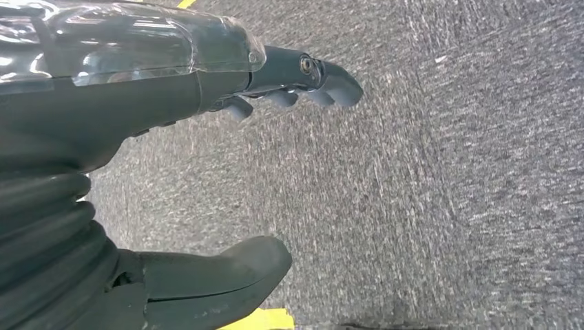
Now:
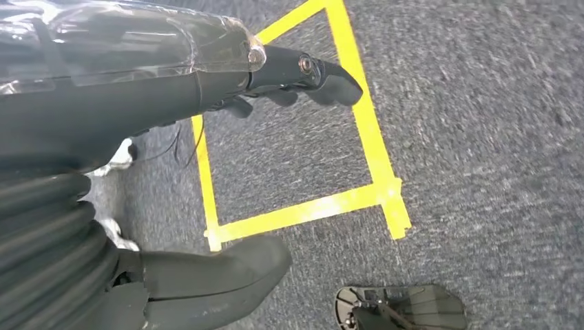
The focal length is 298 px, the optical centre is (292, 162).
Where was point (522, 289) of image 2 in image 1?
out of view
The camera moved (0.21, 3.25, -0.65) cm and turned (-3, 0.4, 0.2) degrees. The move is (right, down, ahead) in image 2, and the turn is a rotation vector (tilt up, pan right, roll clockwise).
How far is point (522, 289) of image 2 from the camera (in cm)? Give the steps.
Match in image 1: out of view, so can't triangulate
Depth ~ 33.7 cm
